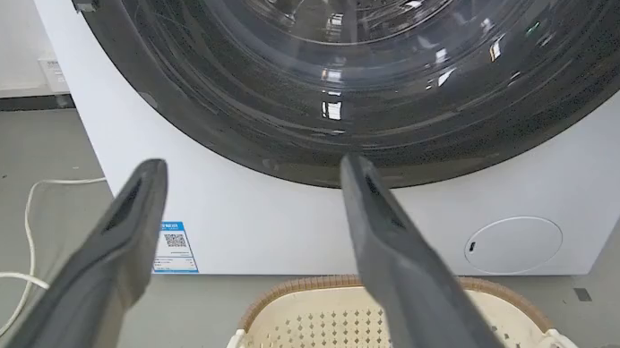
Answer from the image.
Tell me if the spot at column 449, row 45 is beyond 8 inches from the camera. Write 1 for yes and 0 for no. 1
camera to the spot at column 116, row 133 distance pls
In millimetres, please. 468 millimetres.
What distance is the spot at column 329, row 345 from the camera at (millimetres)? 517 millimetres.
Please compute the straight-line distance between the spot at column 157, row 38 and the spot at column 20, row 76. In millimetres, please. 932 millimetres.
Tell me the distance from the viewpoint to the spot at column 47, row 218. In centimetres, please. 78.8 centimetres.
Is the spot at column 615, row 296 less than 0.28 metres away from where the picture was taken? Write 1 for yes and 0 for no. 0
